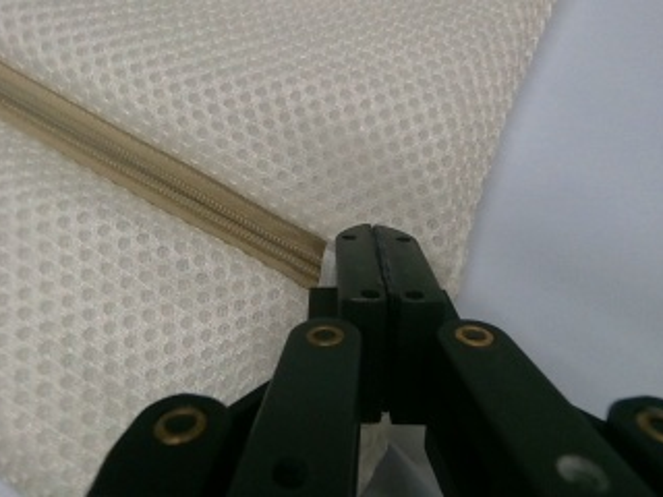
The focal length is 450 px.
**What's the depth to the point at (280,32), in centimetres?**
13.3

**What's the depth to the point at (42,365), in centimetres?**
9.3

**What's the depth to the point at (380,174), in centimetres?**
10.5

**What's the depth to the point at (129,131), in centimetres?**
10.9

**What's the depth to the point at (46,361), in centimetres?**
9.3

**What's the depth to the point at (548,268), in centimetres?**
12.0

